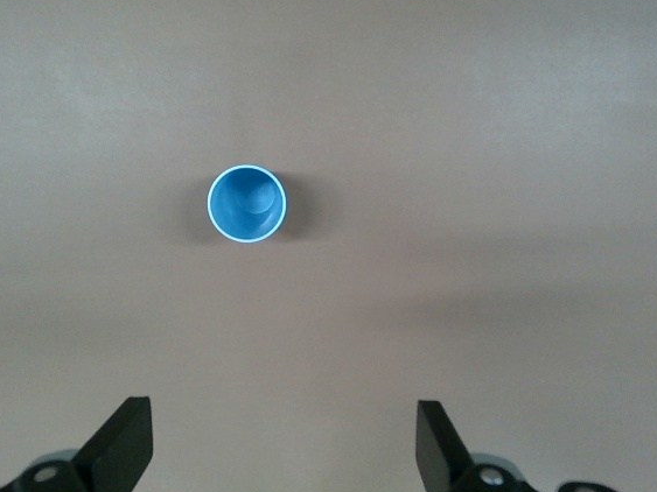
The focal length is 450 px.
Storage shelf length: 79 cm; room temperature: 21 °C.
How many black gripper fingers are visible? There are two black gripper fingers.
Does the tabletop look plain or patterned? Plain, with no pattern
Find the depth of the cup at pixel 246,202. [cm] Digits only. 55.1
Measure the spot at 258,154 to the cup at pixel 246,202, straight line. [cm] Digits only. 6.0
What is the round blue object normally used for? Holding drinks
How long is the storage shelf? The storage shelf is 79 cm long.
